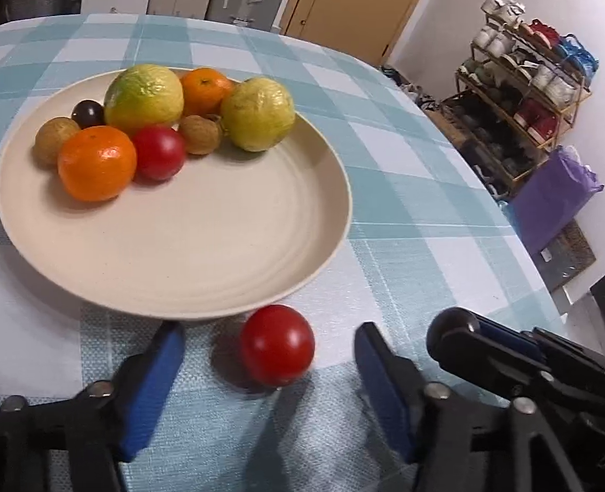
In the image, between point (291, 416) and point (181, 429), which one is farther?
point (291, 416)

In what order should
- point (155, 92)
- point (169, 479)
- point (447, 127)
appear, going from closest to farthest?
point (169, 479)
point (155, 92)
point (447, 127)

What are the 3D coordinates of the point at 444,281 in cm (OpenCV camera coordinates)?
(10.1, 2.5, 21.3)

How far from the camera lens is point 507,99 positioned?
126.2cm

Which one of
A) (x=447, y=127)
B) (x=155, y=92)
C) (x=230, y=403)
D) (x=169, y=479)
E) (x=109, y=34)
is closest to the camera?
(x=169, y=479)

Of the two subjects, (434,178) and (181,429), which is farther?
(434,178)

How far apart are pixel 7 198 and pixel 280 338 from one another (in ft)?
0.43

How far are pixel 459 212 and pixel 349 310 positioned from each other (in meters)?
0.19

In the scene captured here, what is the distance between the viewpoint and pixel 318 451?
0.11m

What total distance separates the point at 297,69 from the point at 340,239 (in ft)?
0.96

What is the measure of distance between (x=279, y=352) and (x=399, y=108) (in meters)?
0.41

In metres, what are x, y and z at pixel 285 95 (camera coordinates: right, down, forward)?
(-0.009, -0.093, 0.184)

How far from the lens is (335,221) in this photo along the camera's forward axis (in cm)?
17.1

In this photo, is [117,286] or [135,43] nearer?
[117,286]

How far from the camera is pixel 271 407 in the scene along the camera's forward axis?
119 millimetres

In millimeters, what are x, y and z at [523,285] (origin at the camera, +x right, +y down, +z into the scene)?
(226, 40, 268)

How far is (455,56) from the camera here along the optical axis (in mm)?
1731

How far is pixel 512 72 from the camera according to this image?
3.733ft

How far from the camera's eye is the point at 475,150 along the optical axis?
1.44 m

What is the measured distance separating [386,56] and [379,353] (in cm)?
267.9

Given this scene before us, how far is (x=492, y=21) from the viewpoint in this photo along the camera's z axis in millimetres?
1180

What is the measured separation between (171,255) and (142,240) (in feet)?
0.05

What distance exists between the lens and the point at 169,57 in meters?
0.27
